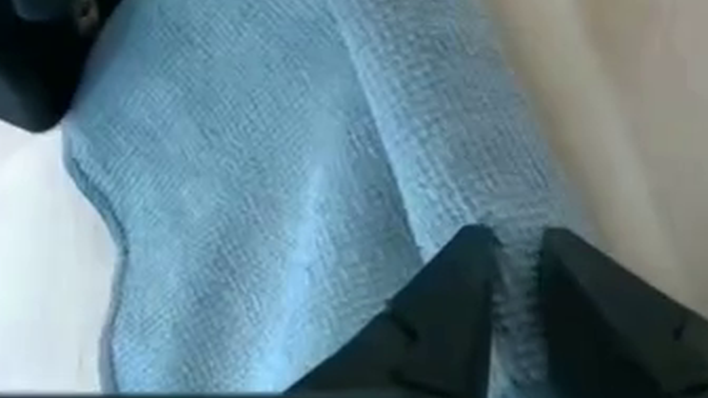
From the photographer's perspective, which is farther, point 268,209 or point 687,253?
point 268,209

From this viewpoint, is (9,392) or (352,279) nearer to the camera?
(352,279)

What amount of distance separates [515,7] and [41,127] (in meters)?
0.134

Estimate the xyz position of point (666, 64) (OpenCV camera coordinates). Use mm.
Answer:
(64, -27, 131)

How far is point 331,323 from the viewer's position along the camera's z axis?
14.6cm

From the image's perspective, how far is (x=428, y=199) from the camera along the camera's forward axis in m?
0.114

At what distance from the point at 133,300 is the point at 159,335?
0.048ft

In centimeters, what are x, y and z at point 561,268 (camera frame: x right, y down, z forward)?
(2.7, 0.9, 8.7)

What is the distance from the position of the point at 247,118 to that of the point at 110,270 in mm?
81

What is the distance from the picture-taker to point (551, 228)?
103 mm

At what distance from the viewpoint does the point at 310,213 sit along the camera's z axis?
6.11 inches

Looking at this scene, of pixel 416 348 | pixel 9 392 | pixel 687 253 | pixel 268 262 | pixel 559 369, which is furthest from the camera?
pixel 9 392

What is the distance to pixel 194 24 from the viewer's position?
0.582ft

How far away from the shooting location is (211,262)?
0.175 meters

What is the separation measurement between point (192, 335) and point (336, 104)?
0.068m

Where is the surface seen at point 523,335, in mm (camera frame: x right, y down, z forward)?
(26, 20, 102)

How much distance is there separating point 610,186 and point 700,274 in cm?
2.5

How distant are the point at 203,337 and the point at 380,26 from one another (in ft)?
0.302

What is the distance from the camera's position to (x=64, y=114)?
0.201 meters

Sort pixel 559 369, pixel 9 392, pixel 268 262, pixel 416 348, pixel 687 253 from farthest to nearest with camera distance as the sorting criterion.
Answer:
pixel 9 392, pixel 268 262, pixel 687 253, pixel 559 369, pixel 416 348

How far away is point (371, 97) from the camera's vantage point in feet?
0.406

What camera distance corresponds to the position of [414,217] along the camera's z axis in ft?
0.389
